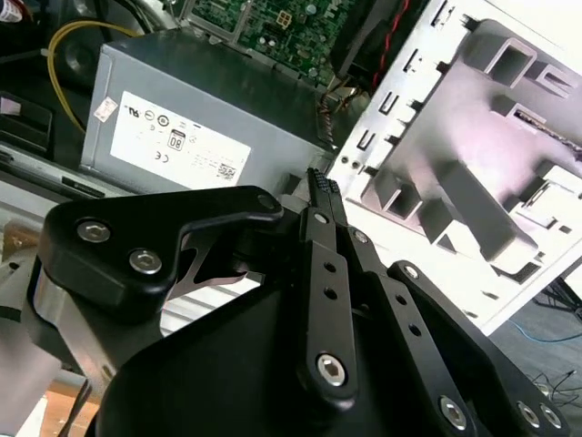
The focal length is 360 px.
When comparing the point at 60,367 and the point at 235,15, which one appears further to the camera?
the point at 60,367

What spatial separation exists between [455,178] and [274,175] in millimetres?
227

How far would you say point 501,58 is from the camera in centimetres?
30.4

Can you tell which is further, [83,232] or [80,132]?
[80,132]

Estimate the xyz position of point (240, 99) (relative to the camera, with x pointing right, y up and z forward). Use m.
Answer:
(-0.030, 0.069, 0.216)

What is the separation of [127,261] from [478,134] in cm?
37.2

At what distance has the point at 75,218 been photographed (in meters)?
0.076

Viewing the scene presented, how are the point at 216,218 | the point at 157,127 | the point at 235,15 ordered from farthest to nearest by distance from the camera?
1. the point at 235,15
2. the point at 157,127
3. the point at 216,218

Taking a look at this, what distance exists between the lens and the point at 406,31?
6.84 inches

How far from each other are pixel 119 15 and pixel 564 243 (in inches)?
21.11

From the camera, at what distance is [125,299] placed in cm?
6.9

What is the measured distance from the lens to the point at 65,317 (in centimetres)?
7.6

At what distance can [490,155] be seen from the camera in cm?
36.7

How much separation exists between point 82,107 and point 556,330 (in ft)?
7.001

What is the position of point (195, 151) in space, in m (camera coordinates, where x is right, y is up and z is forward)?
(-0.057, 0.039, 0.218)

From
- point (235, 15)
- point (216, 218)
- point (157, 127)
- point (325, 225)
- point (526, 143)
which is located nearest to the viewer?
point (216, 218)

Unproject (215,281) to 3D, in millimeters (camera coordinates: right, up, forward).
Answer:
(-23, -20, 110)

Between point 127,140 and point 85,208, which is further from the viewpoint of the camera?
point 127,140

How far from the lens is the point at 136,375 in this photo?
5.5 cm

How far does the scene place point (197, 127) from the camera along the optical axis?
21.0 centimetres

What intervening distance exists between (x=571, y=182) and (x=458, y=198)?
0.431 feet

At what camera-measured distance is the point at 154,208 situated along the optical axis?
9.0cm

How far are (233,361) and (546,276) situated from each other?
0.516 m
